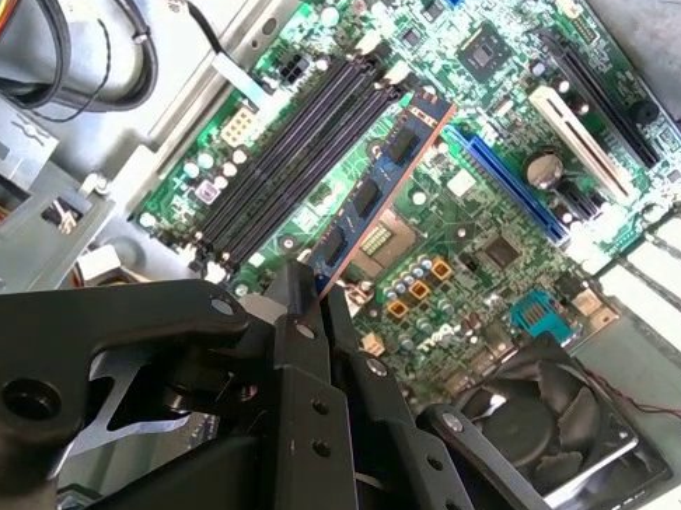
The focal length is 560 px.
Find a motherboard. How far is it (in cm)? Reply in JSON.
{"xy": [558, 159], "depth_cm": 31.2}
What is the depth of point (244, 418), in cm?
10.5
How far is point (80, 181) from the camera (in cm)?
33.0
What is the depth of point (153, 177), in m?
0.325
